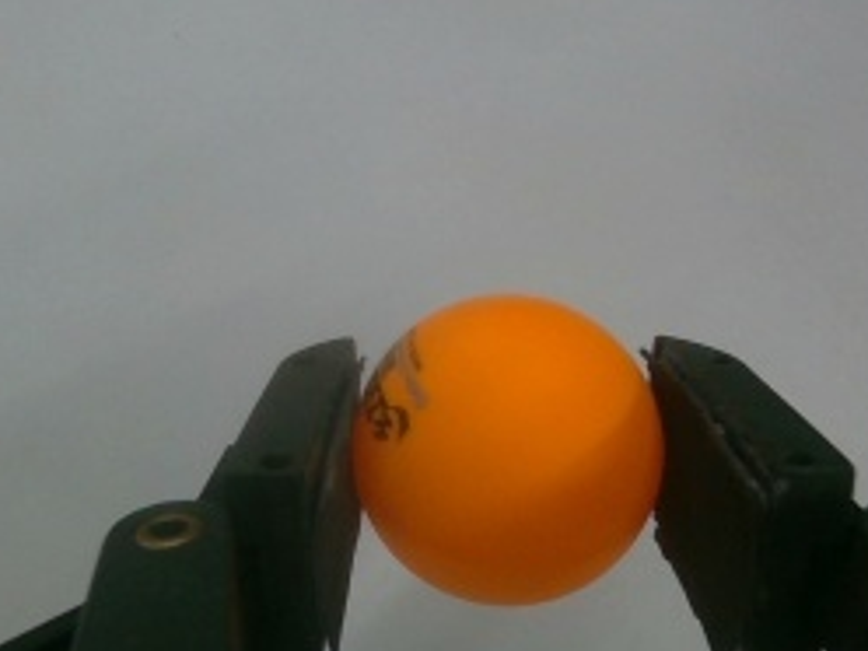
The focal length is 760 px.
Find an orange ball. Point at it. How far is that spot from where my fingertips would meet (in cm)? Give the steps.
Where the fingertips would meet: at (495, 404), depth ≈ 11.4 cm
Orange ball: at (505, 449), depth ≈ 7.2 cm
Ahead = object depth − fingertip depth = 7.2 − 11.4 = -4.2 cm
Right of the fingertips ≈ -0.3 cm
Down from the fingertips ≈ 0.2 cm
Straight-line distance = √(ahead² + right² + down²) = √((-4.2)² + (-0.3)² + 0.2²) = 4.2 cm
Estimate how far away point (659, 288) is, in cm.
25.8
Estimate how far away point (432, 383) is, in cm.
7.5
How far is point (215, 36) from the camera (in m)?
0.27
